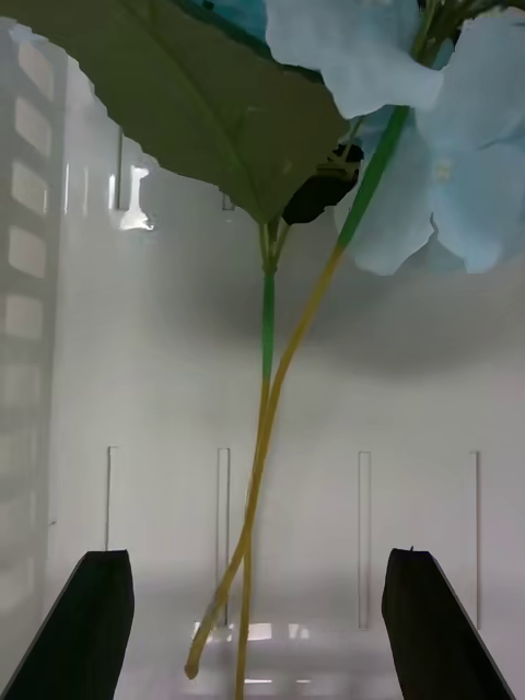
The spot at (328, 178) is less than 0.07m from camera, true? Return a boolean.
false
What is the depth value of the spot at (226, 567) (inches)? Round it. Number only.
7
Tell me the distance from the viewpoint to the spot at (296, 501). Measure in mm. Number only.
182
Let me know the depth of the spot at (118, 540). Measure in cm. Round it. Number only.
18
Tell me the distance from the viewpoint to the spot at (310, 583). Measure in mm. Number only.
180
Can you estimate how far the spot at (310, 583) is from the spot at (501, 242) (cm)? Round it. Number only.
15
